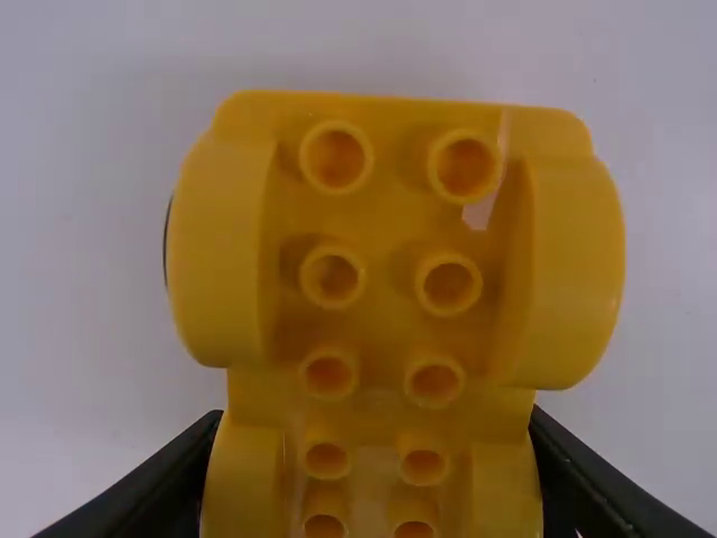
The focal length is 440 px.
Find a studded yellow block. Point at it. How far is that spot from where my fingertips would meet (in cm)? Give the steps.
Where the fingertips would meet: pixel (370, 432), depth: about 9.5 cm
Studded yellow block: pixel (387, 280), depth: about 6.6 cm
Ahead = object depth - fingertip depth = 6.6 - 9.5 = -2.9 cm
Right of the fingertips: about 0.2 cm
Down from the fingertips: about -3.3 cm
Distance = sqrt(ahead^2 + right^2 + down^2) = sqrt((-2.9)^2 + 0.2^2 + (-3.3)^2) = 4.4 cm
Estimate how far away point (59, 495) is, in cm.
13.8
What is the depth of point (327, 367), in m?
0.069
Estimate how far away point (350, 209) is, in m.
0.064
